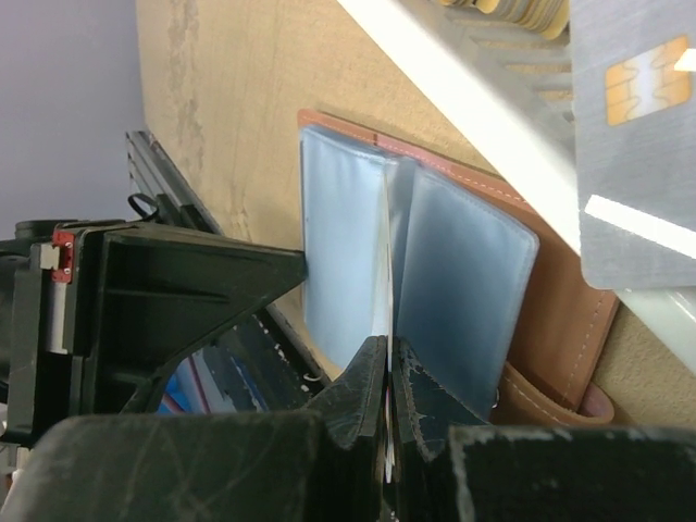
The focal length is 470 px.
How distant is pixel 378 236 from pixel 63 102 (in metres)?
0.614

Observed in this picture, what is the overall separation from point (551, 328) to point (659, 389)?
0.095ft

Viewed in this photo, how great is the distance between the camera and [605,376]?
0.110m

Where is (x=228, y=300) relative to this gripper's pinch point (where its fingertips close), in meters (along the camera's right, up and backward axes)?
(-0.065, 0.011, -0.066)

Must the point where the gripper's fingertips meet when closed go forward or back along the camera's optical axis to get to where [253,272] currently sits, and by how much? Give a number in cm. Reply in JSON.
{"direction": "forward", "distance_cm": 6.5}

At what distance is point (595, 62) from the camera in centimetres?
6.4

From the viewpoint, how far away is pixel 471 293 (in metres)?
0.137

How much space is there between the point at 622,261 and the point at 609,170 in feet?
0.042

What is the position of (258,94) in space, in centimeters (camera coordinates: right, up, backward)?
(-5.1, 9.5, -27.6)

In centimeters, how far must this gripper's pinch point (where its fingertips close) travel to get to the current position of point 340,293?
5.7

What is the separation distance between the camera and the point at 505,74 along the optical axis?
86 millimetres

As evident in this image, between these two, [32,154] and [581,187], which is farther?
[32,154]

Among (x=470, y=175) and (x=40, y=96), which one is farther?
(x=40, y=96)

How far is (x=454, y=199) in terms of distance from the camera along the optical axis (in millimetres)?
139

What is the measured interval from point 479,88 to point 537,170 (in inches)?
0.77

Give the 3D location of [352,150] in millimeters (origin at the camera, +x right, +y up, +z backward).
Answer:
(2, 40, -174)

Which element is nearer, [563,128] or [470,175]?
[563,128]

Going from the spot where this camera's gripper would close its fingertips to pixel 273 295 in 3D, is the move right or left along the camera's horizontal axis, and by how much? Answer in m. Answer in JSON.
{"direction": "left", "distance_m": 0.046}

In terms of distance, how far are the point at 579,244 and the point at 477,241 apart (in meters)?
0.065

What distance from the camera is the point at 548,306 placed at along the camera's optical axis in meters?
0.120

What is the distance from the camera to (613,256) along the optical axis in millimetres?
60

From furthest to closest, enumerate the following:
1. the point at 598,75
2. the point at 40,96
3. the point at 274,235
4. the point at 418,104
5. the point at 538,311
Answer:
the point at 40,96 → the point at 274,235 → the point at 418,104 → the point at 538,311 → the point at 598,75

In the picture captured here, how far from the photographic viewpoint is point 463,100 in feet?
0.272

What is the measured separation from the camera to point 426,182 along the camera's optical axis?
0.149 metres

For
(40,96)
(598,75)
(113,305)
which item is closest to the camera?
(598,75)

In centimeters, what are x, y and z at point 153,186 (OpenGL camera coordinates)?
(-22.7, 8.8, -58.2)

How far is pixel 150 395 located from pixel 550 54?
8.00 inches
